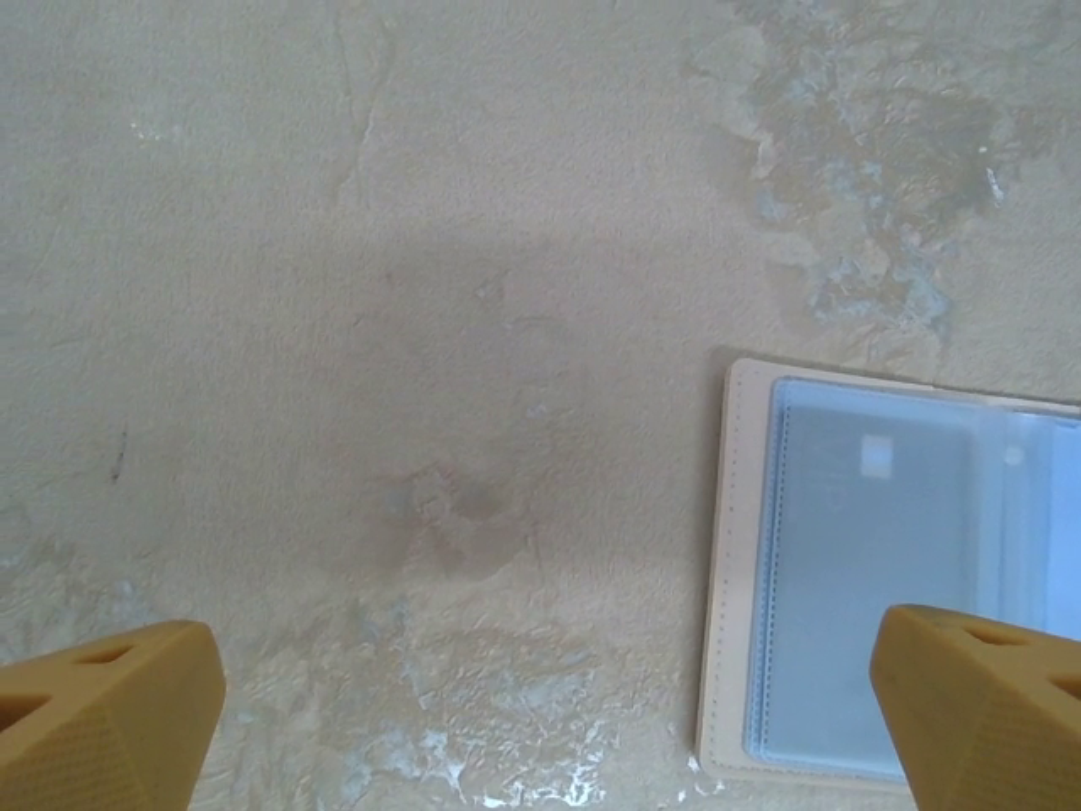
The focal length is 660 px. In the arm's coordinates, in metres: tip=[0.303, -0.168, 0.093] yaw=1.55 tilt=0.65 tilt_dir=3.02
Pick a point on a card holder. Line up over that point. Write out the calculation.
Card holder: pixel (730, 592)
Spot straight below the gripper: (515, 592)
Error right in the picture ≈ 0.055 m
Error up in the picture ≈ 0.000 m
Picture right, in the arm's axes = (cos(yaw), sin(yaw)) = (cos(1.55), sin(1.55)) = (0.021, 1.000)
Picture up, in the arm's axes = (-sin(yaw), cos(yaw)) = (-1.000, 0.021)
Move = error right · picture right + error up · picture up = 0.055 · (0.021, 1.000) + 0.000 · (-1.000, 0.021) = (0.001, 0.055) m
Target = tip + move = (0.303, -0.168) + (0.001, 0.055) = (0.304, -0.113) m
Length of the move = √(0.001² + 0.055²) = 0.055 m
Lined up before moving (within 0.02 m)? 0.055 ≥ 0.02, so no
